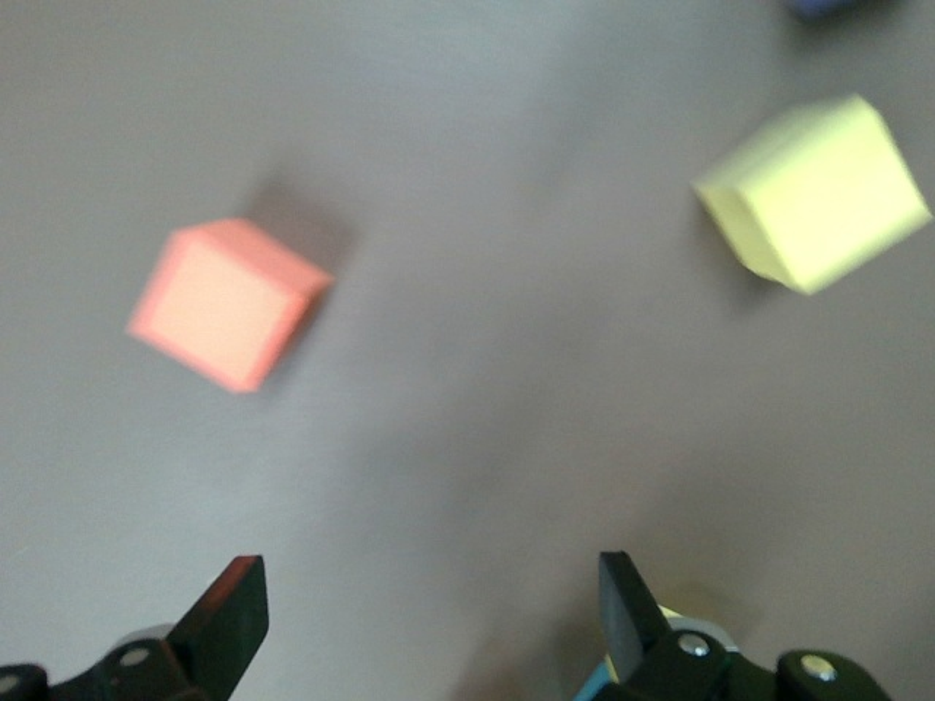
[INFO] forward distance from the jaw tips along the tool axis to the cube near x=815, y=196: 10.3 cm.
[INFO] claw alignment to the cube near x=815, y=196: Right 16.8 cm and up 11.9 cm.
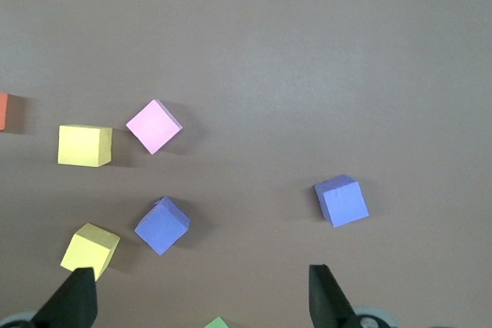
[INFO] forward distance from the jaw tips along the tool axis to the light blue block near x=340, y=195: 39.1 cm.
